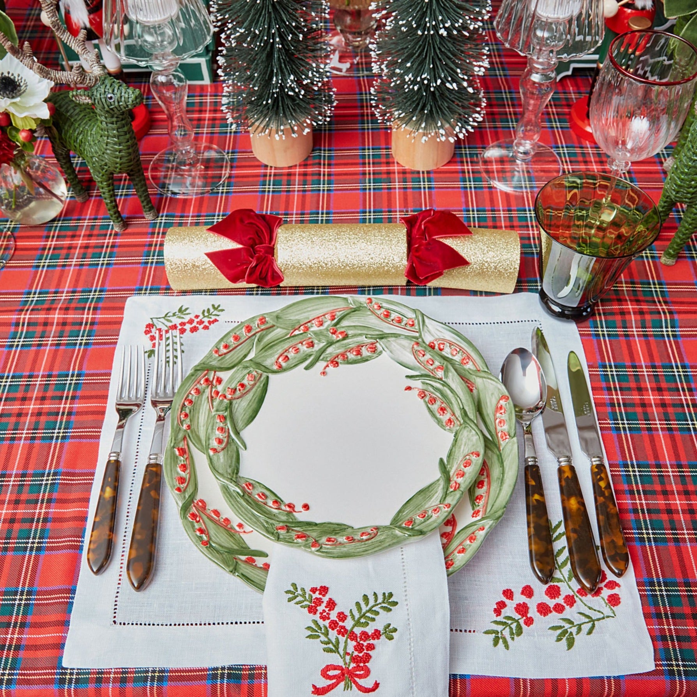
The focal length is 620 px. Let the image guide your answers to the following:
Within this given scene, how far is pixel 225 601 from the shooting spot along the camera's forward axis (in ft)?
1.87

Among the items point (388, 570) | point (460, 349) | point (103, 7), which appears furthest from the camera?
point (103, 7)

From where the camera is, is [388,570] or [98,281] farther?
[98,281]

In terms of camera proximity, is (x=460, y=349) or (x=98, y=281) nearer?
(x=460, y=349)

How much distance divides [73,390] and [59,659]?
0.29m

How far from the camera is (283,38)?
813 millimetres

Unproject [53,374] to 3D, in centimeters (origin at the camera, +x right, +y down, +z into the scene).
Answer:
(-35, 3, 74)

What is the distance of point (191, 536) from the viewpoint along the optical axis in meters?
0.55

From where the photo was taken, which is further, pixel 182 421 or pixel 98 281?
pixel 98 281

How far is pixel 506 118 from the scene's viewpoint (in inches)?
39.8

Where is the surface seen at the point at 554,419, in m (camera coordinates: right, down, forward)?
(0.22, 0.07, 0.66)

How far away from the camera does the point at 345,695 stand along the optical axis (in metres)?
0.50

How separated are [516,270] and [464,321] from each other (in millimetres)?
93

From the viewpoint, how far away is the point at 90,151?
0.79 metres

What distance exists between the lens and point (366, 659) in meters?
0.51

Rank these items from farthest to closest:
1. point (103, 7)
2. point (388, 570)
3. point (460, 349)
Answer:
point (103, 7) → point (460, 349) → point (388, 570)

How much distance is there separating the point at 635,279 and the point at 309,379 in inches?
18.3

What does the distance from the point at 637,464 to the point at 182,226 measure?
2.16 ft

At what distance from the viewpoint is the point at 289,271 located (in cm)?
78

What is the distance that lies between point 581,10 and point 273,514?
72 centimetres

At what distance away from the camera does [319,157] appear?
0.96 metres

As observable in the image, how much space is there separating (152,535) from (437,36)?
2.25 ft

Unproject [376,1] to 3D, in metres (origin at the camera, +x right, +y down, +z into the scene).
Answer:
(0.05, -0.56, 1.00)
